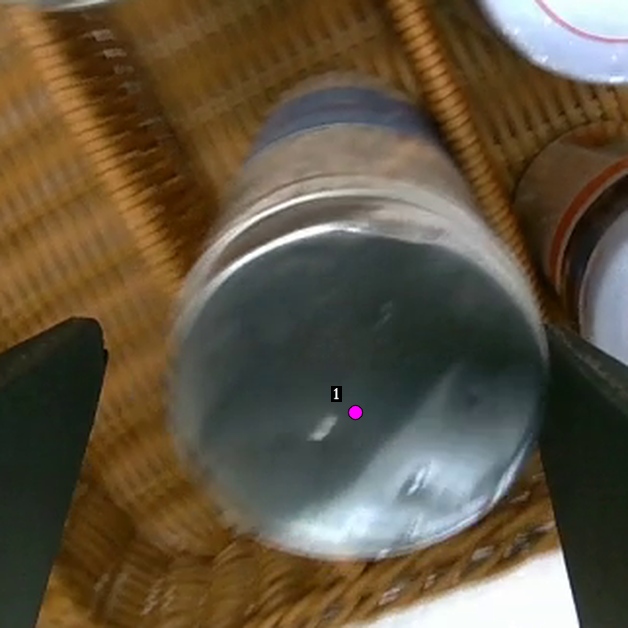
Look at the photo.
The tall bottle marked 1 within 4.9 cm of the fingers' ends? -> yes
